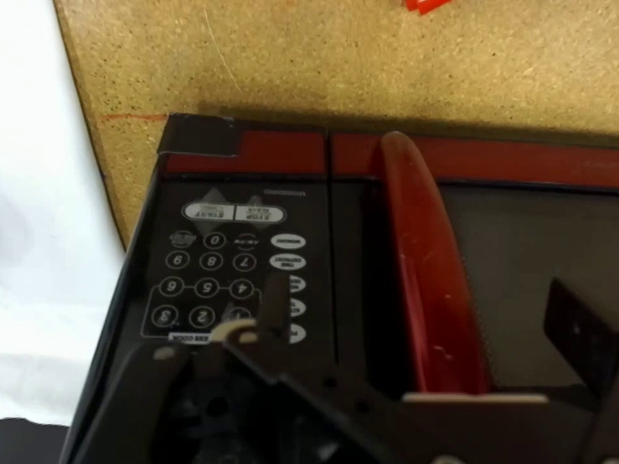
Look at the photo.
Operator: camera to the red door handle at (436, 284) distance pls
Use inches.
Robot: 6.9
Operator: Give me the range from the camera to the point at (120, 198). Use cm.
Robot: 38.8
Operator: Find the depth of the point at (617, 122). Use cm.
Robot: 32.9
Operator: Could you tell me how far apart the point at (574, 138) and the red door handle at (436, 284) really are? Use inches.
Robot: 9.4
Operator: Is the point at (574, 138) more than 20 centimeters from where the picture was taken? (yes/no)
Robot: yes
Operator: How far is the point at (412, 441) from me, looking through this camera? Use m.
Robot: 0.074
